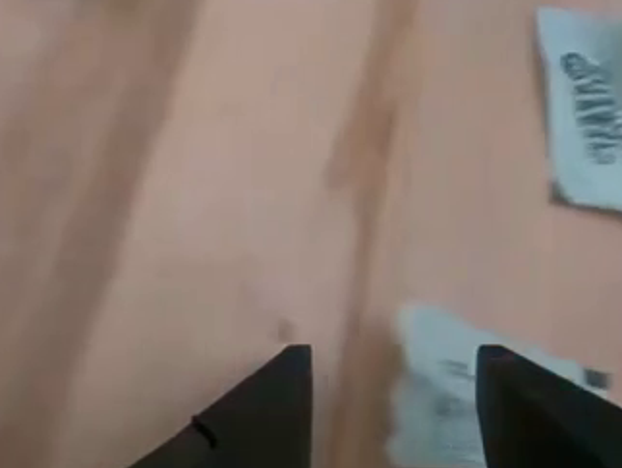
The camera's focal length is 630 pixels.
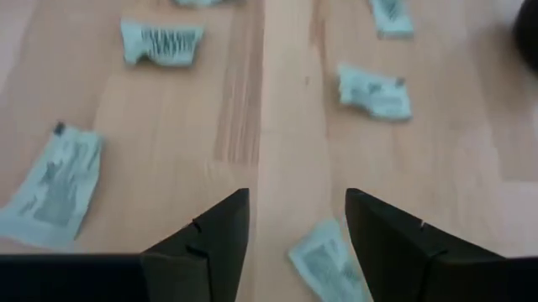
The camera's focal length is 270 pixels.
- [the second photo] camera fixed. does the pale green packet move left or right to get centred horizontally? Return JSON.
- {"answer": "right"}
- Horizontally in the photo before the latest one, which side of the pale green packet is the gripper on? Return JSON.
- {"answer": "left"}
